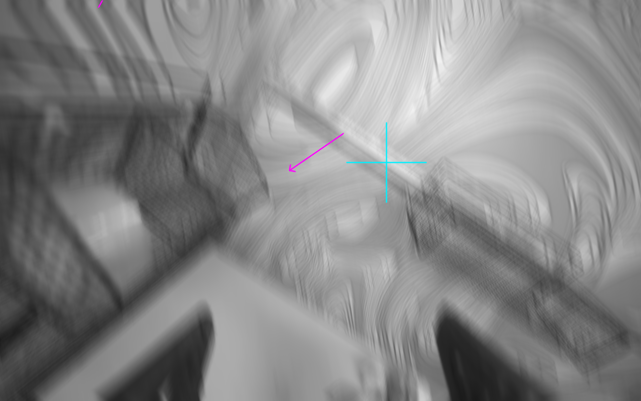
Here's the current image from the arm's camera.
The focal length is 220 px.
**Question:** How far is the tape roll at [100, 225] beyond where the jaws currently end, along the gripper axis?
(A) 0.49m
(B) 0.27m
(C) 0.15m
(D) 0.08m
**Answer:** D

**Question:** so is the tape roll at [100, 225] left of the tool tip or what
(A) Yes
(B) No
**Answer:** A

